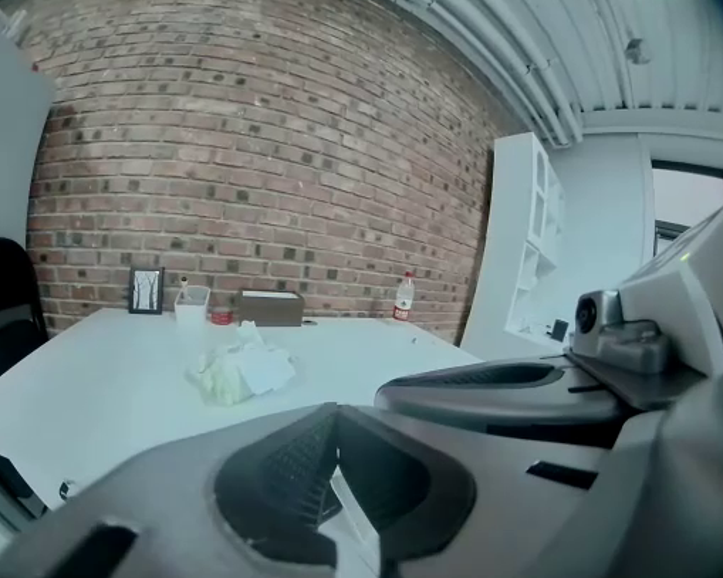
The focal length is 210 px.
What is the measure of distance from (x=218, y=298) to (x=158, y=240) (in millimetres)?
272

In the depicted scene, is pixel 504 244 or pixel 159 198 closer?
pixel 159 198

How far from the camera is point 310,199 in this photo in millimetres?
715

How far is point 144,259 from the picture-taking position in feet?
1.539

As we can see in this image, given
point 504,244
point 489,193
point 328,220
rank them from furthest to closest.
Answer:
point 489,193, point 504,244, point 328,220

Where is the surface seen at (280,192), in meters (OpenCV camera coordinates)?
(-0.266, -0.330, 0.658)

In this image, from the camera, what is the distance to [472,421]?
68 mm

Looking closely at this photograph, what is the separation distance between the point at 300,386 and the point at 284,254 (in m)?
0.484

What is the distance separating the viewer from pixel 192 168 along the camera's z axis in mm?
496

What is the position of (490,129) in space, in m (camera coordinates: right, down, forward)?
(0.901, -1.081, 1.187)

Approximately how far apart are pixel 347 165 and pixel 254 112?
14.85 inches

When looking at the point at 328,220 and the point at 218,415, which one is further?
the point at 328,220

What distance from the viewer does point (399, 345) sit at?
0.667 m

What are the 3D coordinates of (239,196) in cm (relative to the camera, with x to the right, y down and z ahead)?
(-38.4, -30.3, 59.3)

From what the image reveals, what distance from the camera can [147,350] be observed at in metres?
0.320

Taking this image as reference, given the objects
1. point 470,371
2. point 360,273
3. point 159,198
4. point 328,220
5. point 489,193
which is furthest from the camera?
point 489,193

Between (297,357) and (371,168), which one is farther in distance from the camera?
(371,168)

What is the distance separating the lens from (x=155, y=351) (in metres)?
0.328

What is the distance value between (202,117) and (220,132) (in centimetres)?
8.6

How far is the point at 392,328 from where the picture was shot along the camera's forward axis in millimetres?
828

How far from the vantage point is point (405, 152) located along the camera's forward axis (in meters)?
0.875

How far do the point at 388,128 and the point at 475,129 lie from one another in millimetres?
720

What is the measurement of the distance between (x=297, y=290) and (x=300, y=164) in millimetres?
453
